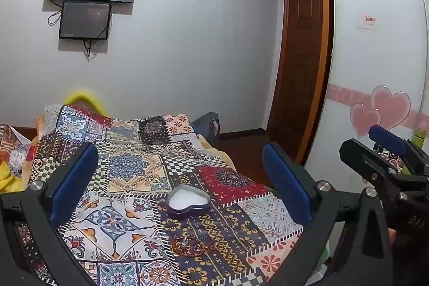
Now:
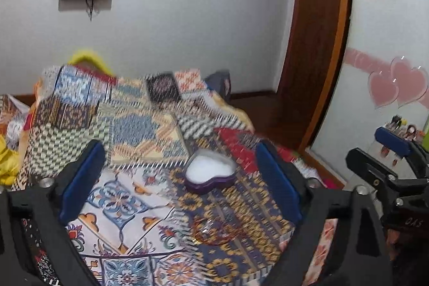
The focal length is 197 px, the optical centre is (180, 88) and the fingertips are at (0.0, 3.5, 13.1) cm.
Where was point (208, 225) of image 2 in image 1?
[185, 242]
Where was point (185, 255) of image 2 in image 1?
[164, 262]
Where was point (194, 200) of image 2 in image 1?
[174, 223]
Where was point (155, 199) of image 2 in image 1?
[142, 222]
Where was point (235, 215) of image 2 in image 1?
[208, 235]
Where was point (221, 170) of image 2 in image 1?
[198, 200]
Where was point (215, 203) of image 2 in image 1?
[192, 226]
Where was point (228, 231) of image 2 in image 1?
[201, 247]
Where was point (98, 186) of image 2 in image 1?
[97, 209]
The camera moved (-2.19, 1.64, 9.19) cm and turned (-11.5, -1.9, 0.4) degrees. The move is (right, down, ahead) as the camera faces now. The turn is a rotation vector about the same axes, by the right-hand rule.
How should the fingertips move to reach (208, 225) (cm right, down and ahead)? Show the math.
Same point in image 1: (185, 242)
Lens distortion: too large to triangulate
Depth ≈ 25.0 cm
Right of the camera ≈ 4.4 cm
Down from the camera ≈ 21.3 cm
From the fingertips = (right, down, depth) - fingertips = (4.4, 21.3, 25.0) - (0.0, 3.5, 13.1) = (4.4, 17.8, 11.9) cm
Would the fingertips close on that exact spot? no
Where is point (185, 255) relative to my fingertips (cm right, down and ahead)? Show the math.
Same point in image 1: (164, 262)
Lens distortion: too large to triangulate
Depth ≈ 18.7 cm
Right of the camera ≈ 0.7 cm
Down from the camera ≈ 21.7 cm
From the fingertips = (right, down, depth) - fingertips = (0.7, 21.7, 18.7) - (0.0, 3.5, 13.1) = (0.7, 18.2, 5.6) cm
Would the fingertips close on that exact spot? no
